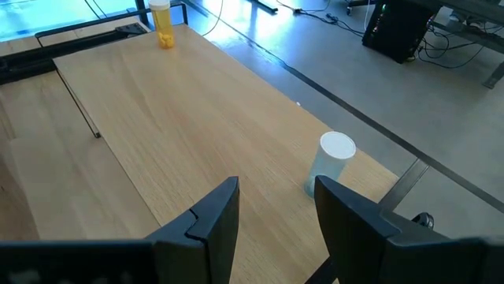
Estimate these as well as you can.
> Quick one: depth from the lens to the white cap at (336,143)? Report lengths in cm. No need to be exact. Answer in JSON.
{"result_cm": 18}
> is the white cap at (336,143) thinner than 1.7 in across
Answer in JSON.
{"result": true}
